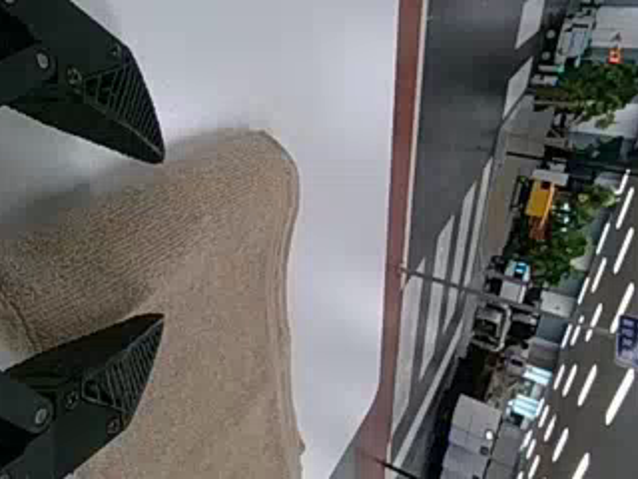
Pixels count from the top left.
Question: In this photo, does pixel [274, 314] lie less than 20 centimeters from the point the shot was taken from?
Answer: No

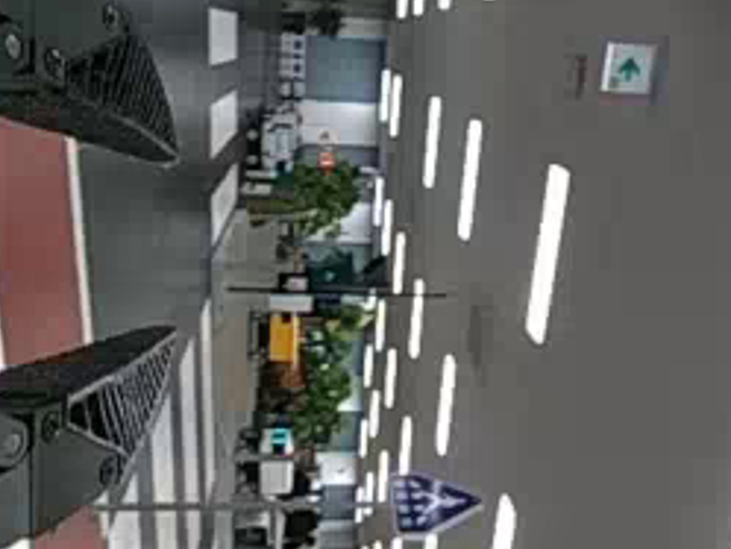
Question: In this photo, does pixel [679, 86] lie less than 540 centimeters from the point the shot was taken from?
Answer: Yes

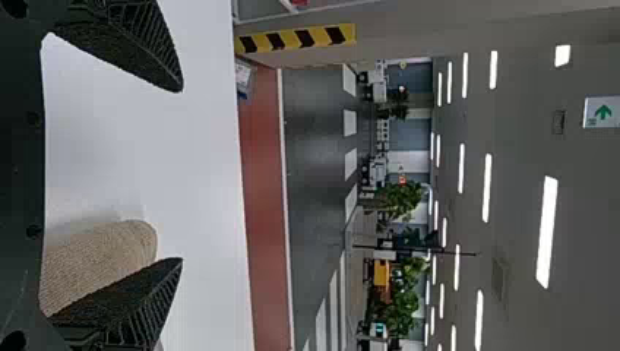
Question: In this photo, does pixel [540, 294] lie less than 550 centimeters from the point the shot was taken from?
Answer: Yes

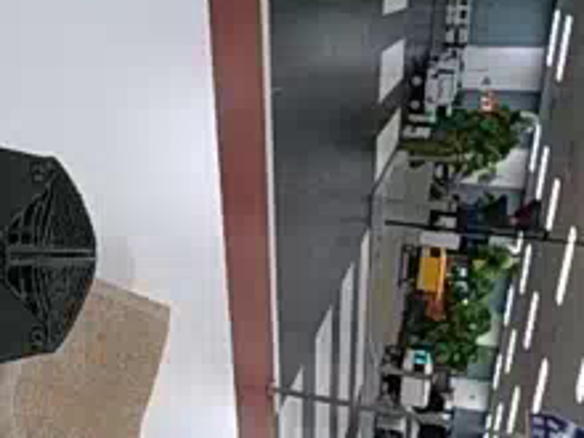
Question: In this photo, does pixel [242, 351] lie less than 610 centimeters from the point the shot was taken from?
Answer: Yes

